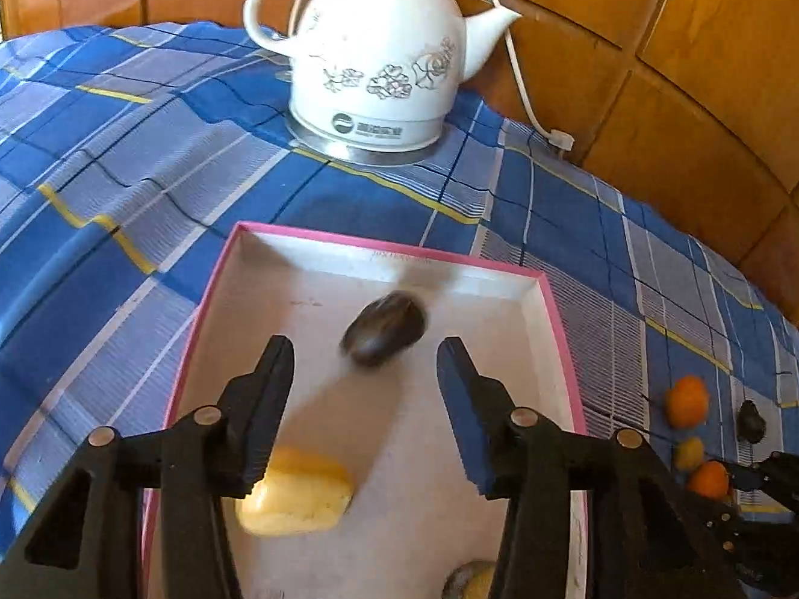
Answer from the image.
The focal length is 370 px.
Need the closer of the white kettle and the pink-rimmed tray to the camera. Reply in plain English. In this photo, of the white kettle and the pink-rimmed tray, the one closer to the camera is the pink-rimmed tray.
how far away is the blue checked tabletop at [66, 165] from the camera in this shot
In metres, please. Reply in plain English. The distance between the lens and the blue checked tabletop is 0.215 m.
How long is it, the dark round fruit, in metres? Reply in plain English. Measured end to end, the dark round fruit is approximately 0.048 m.
